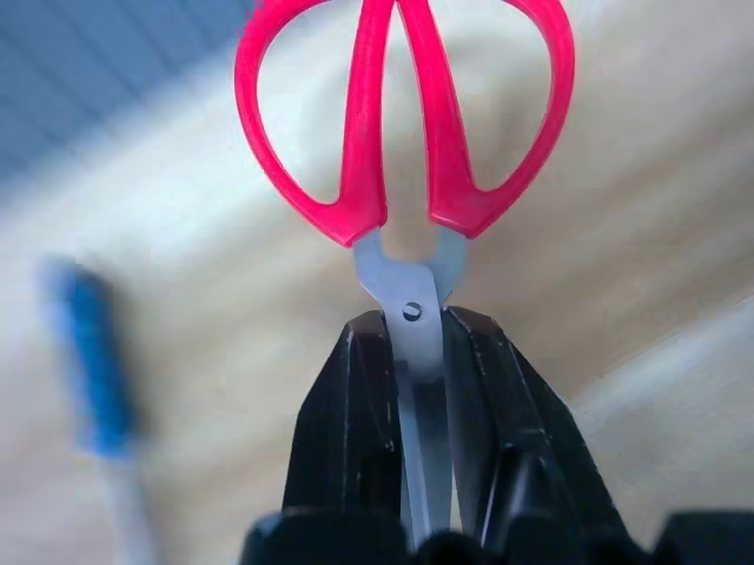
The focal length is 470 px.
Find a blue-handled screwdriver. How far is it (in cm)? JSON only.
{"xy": [83, 294], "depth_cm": 20.0}
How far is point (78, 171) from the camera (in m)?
0.236
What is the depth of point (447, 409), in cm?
9.2
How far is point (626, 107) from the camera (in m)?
0.171
